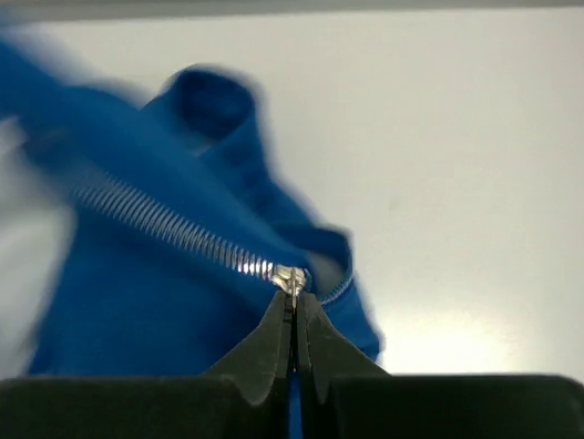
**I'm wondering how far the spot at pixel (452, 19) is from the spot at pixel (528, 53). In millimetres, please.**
about 85 millimetres

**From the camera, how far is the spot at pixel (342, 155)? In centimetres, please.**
about 41.9 centimetres

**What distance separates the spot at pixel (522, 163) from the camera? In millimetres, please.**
about 408 millimetres

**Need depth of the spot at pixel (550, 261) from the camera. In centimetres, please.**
about 37.8 centimetres

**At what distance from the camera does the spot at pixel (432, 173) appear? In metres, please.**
about 0.409 metres

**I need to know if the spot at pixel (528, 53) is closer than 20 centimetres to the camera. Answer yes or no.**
no

